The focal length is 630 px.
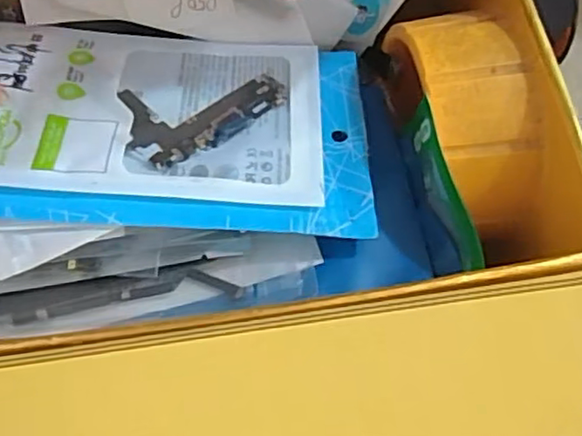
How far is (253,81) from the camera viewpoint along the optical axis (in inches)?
9.40

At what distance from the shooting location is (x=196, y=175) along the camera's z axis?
0.686ft

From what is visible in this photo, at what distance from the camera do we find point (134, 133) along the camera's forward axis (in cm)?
21.8

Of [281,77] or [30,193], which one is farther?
[281,77]

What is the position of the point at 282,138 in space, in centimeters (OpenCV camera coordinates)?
(-0.3, -2.9, 22.2)

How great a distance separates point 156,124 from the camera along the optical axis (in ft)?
0.728

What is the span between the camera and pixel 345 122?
0.763 ft

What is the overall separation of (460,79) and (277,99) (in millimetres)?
67

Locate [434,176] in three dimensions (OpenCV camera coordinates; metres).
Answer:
(0.047, -0.014, 0.209)

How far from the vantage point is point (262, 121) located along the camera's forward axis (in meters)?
0.227

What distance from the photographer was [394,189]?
23.3 cm

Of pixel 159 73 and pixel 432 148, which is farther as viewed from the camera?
pixel 159 73

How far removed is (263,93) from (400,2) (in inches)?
2.54

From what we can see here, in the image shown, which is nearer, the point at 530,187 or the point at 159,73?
the point at 530,187

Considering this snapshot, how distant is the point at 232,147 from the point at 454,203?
3.00 inches

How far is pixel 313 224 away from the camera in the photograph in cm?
20.6

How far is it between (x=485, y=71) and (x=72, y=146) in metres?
0.140

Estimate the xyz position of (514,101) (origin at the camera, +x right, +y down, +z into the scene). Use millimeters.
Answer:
(72, -38, 202)

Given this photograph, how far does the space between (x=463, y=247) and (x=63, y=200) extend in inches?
5.04

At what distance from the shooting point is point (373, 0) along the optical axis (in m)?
0.241

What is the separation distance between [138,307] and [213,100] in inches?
3.12
